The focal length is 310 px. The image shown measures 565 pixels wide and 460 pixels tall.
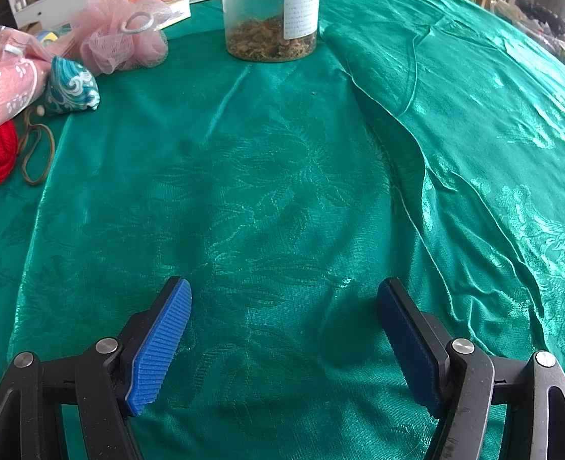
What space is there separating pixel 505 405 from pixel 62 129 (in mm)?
314

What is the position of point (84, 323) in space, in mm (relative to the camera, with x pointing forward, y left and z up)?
(113, 86, -43)

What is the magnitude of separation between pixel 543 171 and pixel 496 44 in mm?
258

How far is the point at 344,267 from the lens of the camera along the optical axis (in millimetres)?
129

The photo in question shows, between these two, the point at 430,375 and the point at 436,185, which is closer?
the point at 430,375

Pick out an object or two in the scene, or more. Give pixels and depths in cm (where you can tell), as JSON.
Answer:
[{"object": "teal patterned pouch", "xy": [73, 89], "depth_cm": 17.5}, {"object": "pink mesh puff", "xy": [123, 34]}, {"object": "pink bag", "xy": [1, 83]}]

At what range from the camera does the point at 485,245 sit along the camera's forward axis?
13.1 centimetres

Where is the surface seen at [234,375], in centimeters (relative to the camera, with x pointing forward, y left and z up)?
(10.5, 1.7, -5.3)

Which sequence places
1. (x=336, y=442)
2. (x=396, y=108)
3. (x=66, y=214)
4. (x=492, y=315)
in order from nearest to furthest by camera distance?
(x=336, y=442) → (x=492, y=315) → (x=66, y=214) → (x=396, y=108)

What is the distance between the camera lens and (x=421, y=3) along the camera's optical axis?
1.203 ft

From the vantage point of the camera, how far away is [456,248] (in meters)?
0.13

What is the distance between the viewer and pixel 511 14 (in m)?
0.51

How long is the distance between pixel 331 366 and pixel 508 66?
36.9 centimetres

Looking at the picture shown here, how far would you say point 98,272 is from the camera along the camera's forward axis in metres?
0.13

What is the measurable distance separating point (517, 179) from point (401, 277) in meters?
0.12

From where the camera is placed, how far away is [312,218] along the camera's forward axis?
0.14m

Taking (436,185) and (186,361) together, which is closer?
(186,361)

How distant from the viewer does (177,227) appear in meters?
0.14
